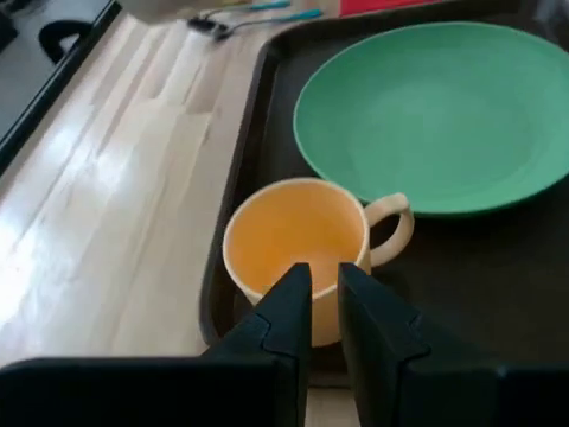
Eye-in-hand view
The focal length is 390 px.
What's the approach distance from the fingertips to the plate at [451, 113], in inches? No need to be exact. 12 in
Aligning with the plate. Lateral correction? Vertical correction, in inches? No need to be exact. right by 6 in, up by 1 in
